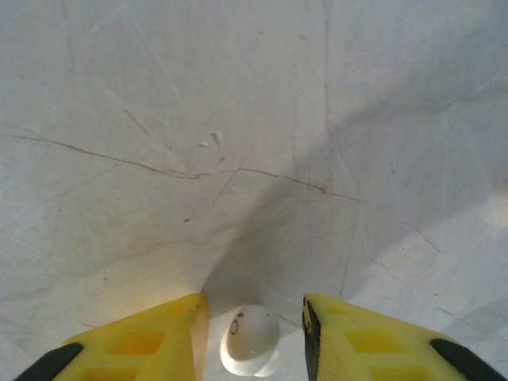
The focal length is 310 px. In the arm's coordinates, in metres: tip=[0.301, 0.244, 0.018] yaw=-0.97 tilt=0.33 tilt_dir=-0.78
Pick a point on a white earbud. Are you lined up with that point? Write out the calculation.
White earbud: pixel (251, 342)
Where the gripper would land: (255, 309)
Gap right in the image: about -0.003 m
Gap up in the image: about -0.005 m
Image right, in the arm's axes = (cos(yaw), sin(yaw)) = (cos(-0.97), sin(-0.97)) = (0.565, -0.825)
Image up, in the arm's axes = (-sin(yaw), cos(yaw)) = (0.825, 0.565)
Move = gap right * image right + gap up * image up = -0.003 * (0.565, -0.825) + (-0.005) * (0.825, 0.565) = (-0.006, 0.000) m
New position = tip + move = (0.301, 0.244) + (-0.006, 0.000) = (0.295, 0.244) m
Distance to move = sqrt((-0.006)^2 + 0.000^2) = 0.006 m
Lined up (within 0.02 m)? 0.006 < 0.02, so yes
